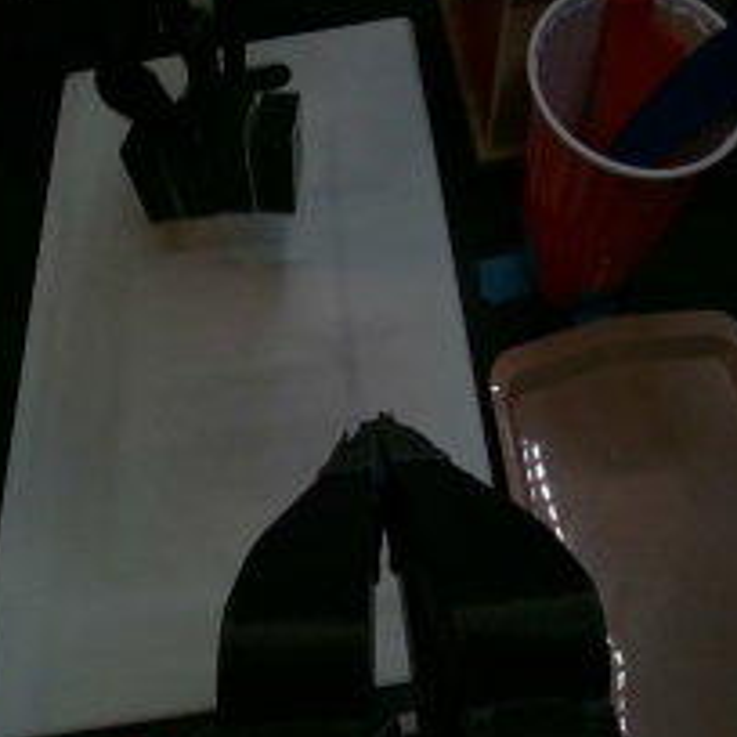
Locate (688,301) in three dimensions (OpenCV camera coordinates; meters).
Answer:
(0.187, -0.029, 0.334)

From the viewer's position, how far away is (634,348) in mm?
315

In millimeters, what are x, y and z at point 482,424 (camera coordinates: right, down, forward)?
(61, 23, 307)

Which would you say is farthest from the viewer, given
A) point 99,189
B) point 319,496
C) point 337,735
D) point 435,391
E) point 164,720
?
point 99,189

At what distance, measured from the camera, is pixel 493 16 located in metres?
0.320

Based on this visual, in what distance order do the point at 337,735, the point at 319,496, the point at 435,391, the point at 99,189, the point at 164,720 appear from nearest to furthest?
the point at 337,735, the point at 319,496, the point at 164,720, the point at 435,391, the point at 99,189

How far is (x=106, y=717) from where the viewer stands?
25.6 cm

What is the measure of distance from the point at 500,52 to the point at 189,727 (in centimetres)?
30.5

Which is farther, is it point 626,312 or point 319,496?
point 626,312

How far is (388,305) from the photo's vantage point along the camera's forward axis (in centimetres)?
34.1

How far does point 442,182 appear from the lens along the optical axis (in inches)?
14.89

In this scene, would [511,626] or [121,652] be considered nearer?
[511,626]

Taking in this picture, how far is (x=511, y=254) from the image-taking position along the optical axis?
351mm

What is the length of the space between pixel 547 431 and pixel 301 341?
14.3 cm

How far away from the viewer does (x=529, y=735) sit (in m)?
0.071

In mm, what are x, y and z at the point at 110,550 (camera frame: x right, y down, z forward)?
(-134, 71, 288)

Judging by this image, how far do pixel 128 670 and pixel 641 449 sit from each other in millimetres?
270

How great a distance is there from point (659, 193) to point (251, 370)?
217 millimetres

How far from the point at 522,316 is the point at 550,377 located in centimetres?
3.5

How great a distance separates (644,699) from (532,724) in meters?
0.220

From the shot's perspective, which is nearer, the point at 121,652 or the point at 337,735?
the point at 337,735

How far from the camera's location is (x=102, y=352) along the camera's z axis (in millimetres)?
337

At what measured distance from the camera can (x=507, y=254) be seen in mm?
352
